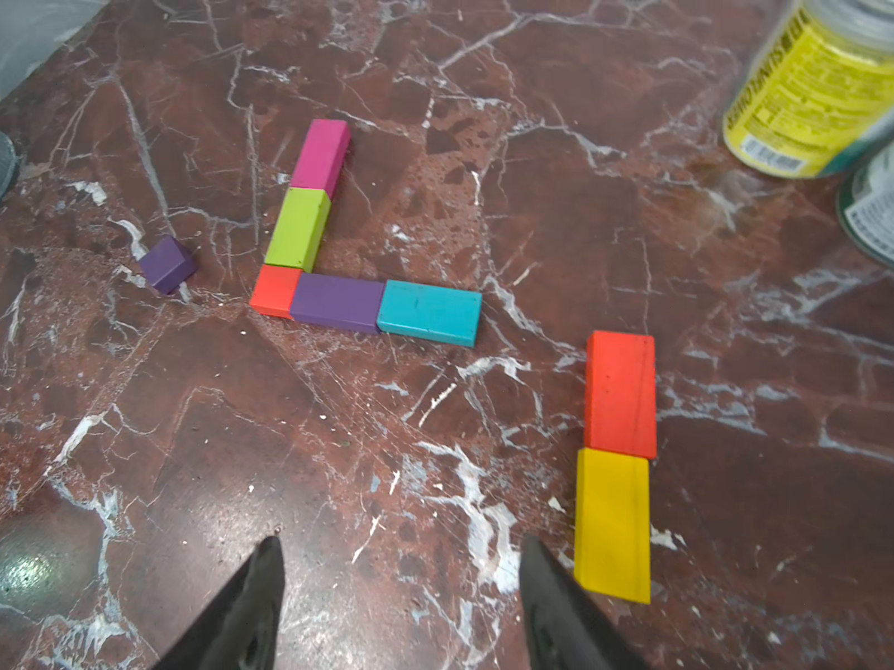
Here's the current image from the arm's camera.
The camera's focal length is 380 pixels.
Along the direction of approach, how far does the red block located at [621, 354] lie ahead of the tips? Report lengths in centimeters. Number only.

11.4

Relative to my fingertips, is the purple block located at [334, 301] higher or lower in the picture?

higher

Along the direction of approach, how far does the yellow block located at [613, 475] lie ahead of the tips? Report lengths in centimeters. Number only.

7.5

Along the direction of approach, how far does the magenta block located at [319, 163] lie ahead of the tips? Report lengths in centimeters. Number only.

24.2

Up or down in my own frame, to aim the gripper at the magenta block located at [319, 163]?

up

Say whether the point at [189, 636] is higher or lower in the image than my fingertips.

lower

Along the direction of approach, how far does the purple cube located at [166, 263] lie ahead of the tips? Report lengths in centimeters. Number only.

20.8

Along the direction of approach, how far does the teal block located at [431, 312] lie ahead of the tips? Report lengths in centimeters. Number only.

14.8

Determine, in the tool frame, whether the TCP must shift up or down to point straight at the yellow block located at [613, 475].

down

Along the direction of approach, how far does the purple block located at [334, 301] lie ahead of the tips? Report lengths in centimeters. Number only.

16.4

